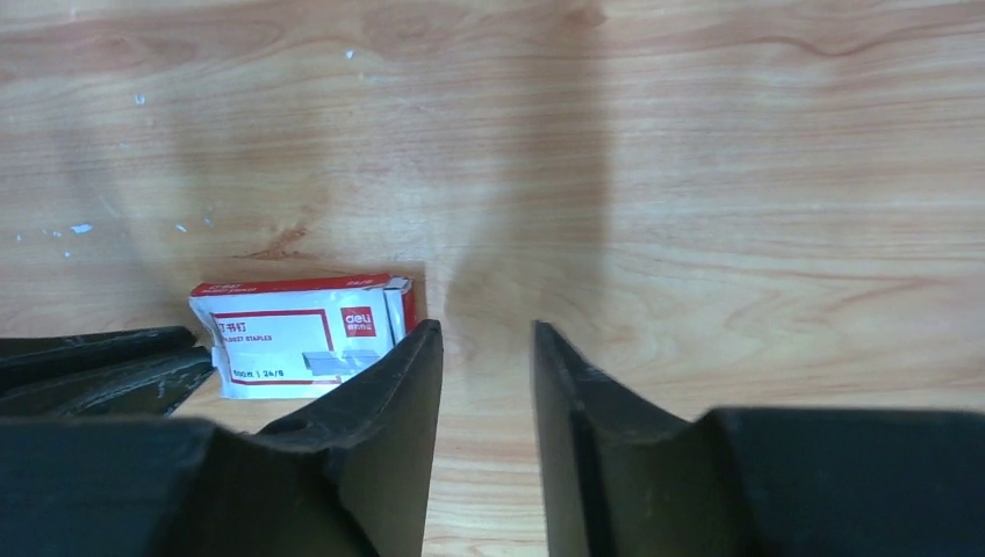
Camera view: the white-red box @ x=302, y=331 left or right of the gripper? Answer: Left.
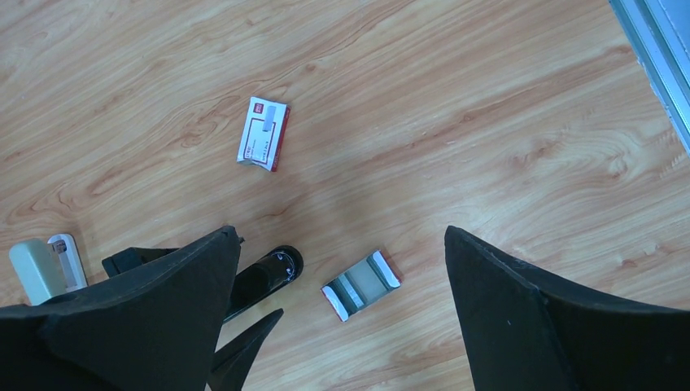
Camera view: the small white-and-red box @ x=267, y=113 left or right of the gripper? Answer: Left.
